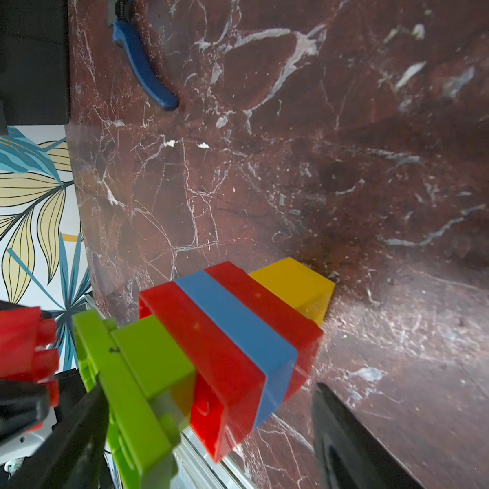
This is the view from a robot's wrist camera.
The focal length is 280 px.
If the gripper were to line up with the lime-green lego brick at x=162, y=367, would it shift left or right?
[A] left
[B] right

[A] left

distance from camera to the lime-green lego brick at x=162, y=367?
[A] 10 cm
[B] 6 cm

[A] 10 cm

